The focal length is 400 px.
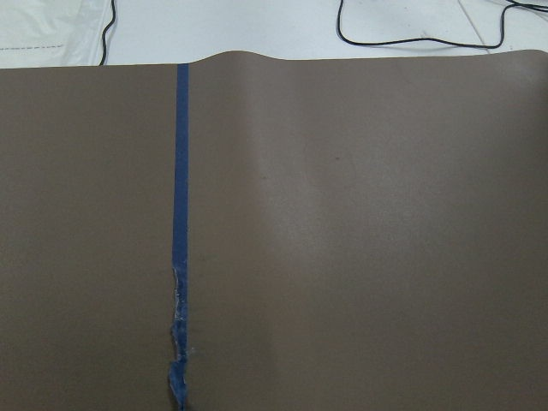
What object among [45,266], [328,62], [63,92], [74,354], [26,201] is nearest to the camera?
[74,354]

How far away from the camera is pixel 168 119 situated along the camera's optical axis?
327 millimetres

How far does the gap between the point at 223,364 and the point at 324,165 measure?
0.533 ft

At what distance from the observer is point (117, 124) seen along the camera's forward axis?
1.055 feet

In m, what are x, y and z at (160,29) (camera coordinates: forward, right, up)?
(0.554, -0.158, 0.248)

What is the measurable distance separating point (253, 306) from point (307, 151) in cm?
13.1

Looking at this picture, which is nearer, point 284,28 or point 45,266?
point 45,266

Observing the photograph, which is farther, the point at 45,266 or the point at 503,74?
the point at 503,74

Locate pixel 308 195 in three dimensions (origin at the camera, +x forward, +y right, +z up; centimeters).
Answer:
(29.6, 2.5, 0.9)

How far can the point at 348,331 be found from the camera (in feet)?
0.81

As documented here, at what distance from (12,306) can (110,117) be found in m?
0.16

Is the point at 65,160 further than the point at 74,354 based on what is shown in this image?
Yes

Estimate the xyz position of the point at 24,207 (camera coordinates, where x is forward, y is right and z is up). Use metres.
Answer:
(0.279, -0.175, 0.000)

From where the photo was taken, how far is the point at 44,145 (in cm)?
30.7

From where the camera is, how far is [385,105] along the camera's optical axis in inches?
13.72

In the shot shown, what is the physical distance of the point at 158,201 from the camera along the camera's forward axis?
287mm

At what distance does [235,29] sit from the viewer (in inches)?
22.19

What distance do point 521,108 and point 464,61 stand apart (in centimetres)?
7.1

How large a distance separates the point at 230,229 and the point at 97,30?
42.9 cm

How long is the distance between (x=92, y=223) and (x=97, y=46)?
35.6 cm

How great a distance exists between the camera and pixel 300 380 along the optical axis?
0.23 meters

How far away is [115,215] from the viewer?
279 millimetres

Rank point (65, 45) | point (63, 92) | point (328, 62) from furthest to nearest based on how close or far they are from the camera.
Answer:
point (65, 45) > point (328, 62) > point (63, 92)
